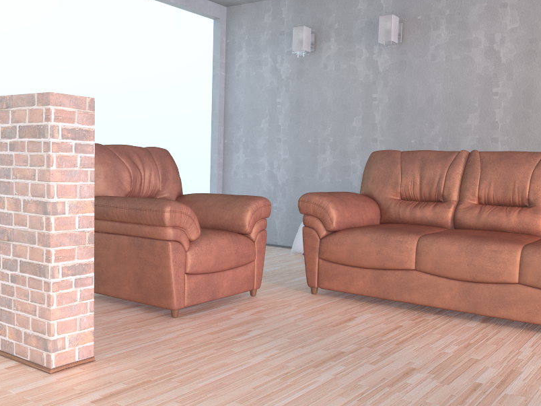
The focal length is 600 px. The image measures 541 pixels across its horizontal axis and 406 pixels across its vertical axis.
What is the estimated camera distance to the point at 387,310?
3450 millimetres

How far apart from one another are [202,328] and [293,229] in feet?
10.1

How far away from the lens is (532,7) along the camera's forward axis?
4634mm

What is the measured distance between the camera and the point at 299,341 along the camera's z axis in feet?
9.10

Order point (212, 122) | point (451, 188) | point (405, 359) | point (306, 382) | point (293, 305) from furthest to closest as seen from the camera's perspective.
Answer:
point (212, 122), point (451, 188), point (293, 305), point (405, 359), point (306, 382)

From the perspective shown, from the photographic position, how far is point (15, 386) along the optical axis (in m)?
2.11

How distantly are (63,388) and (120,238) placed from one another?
48.1 inches

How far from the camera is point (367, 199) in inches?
166

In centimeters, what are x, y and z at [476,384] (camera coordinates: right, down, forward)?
(79, 70, 228)

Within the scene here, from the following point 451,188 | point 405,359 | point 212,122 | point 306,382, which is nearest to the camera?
point 306,382

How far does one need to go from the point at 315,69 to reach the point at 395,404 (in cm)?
420

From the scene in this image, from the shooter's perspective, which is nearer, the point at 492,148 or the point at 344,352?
the point at 344,352

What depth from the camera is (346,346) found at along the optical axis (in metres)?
2.72

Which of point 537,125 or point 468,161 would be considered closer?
point 468,161

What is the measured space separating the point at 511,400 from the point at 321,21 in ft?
14.2

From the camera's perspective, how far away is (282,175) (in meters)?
6.01

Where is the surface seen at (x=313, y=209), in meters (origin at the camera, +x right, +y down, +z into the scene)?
(0.27, 0.04, 3.77)

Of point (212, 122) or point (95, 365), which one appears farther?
point (212, 122)

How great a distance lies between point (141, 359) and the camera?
2.45m

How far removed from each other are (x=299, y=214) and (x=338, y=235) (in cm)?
224

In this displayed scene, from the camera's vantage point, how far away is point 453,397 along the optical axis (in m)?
2.14

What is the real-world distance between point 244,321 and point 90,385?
109cm

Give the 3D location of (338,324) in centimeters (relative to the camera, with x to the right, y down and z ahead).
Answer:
(35, 64, 311)
